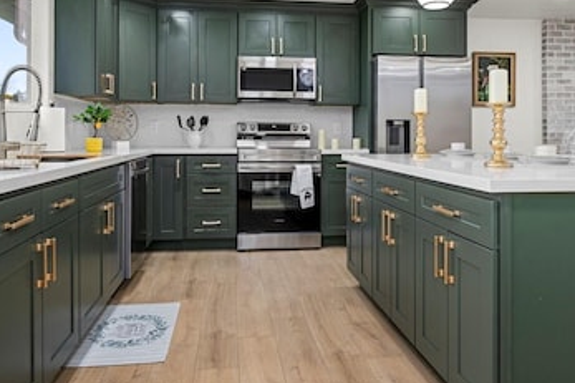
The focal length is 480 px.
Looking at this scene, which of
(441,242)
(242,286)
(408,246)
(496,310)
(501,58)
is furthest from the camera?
(501,58)

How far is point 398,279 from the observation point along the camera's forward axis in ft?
8.30

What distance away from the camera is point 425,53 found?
15.6 feet

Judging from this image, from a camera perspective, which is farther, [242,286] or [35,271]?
[242,286]

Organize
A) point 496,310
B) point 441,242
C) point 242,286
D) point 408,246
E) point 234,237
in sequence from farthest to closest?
point 234,237, point 242,286, point 408,246, point 441,242, point 496,310

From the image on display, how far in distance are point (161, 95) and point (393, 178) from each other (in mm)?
3002

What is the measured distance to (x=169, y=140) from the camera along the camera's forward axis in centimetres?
519

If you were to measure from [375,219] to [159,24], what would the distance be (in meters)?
3.13

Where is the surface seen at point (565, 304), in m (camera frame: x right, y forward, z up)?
(0.92, 1.63, -0.36)

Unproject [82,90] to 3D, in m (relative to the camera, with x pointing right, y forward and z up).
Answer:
(-1.65, 3.78, 0.82)

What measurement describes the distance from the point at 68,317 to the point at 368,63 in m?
3.62

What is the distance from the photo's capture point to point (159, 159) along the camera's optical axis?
14.8 ft

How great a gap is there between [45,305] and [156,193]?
2.67m

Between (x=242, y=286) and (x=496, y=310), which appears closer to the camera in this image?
(x=496, y=310)

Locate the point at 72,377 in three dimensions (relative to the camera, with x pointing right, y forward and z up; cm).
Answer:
(-97, 229, -82)

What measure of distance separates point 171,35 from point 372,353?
360cm

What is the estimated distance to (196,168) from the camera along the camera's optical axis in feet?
14.9

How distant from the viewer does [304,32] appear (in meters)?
4.86

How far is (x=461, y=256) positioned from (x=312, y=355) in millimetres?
1043

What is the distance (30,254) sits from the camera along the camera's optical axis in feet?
5.68

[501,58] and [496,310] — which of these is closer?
[496,310]

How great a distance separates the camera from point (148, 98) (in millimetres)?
4660

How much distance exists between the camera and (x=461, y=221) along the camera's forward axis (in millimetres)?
1786
